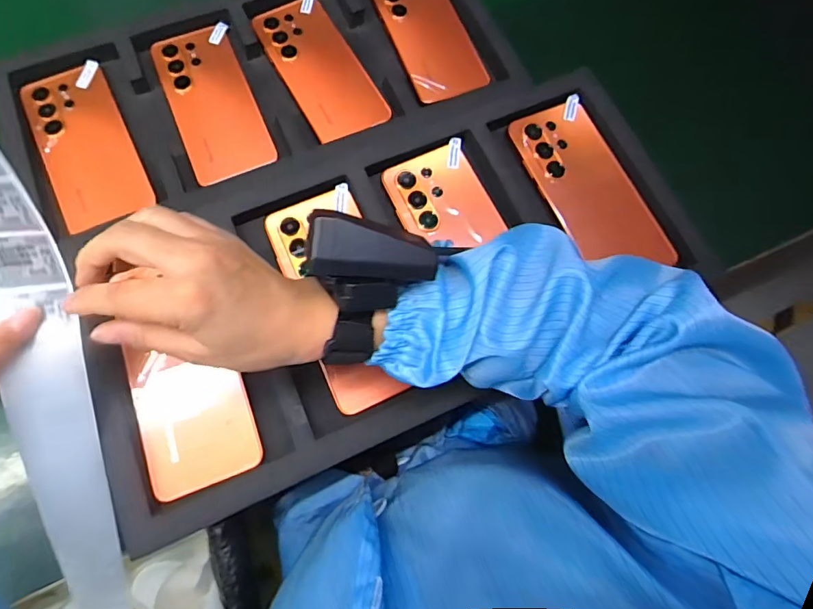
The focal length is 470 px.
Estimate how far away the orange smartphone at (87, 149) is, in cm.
43.7
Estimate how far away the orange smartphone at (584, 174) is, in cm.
41.6
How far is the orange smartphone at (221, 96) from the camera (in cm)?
45.8
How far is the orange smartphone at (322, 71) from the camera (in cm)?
47.4
